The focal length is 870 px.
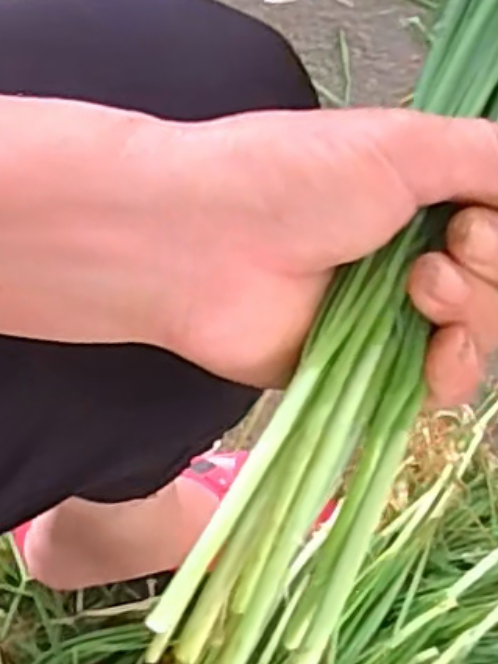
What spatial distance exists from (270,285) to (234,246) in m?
0.016

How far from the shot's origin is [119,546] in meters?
0.572

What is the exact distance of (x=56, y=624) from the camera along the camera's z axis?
0.647 m

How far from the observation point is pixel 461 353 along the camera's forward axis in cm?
21.4

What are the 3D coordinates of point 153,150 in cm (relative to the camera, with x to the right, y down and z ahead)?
(-2.1, -4.0, 19.5)

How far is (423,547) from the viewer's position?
2.102 feet

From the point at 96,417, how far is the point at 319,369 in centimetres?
8.3

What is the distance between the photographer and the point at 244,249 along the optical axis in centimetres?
19.6

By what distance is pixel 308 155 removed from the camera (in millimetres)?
194

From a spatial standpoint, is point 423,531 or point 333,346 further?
point 423,531

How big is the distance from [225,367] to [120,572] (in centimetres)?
40.8

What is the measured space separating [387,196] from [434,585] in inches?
19.71

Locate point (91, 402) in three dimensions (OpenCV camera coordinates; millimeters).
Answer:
(-45, 20, 256)

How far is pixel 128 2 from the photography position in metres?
0.267

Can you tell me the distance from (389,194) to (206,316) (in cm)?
5.1

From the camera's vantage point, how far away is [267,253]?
0.198 m

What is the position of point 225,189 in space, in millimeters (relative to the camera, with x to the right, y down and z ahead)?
(-5, -31, 192)

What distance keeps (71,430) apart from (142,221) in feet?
0.316

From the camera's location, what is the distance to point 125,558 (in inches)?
22.78
